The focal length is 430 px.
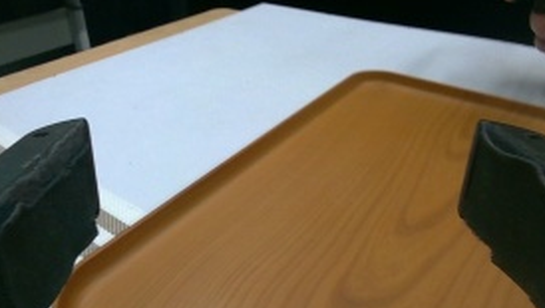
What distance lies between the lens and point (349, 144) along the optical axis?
34.9 centimetres

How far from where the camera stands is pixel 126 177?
1.007 feet

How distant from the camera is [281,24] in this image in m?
0.645

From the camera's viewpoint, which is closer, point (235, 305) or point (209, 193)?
point (235, 305)

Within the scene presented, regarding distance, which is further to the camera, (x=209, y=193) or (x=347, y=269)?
(x=209, y=193)

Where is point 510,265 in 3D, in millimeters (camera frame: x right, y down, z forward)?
(46, 22, 86)

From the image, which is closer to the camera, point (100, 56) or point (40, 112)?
point (40, 112)

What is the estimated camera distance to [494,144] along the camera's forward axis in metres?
0.088

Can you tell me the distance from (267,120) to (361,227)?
6.20 inches

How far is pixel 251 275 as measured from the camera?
23.0 cm

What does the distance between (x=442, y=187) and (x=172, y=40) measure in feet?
1.373

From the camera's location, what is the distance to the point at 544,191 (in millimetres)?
75

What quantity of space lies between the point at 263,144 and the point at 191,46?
28.5cm

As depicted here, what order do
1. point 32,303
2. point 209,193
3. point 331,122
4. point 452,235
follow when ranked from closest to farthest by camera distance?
point 32,303 → point 452,235 → point 209,193 → point 331,122

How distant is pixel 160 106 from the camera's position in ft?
1.340

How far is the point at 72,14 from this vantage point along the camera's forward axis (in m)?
1.639

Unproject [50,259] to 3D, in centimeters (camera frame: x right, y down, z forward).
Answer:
(-3.9, 1.8, 7.3)

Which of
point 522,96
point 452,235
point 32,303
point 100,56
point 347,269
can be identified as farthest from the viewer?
point 100,56

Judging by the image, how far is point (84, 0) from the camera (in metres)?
1.812

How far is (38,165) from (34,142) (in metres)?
0.010

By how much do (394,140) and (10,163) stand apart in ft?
1.055

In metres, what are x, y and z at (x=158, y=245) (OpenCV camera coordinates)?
(-0.066, 0.053, 0.244)

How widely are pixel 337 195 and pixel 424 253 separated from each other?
0.219 ft
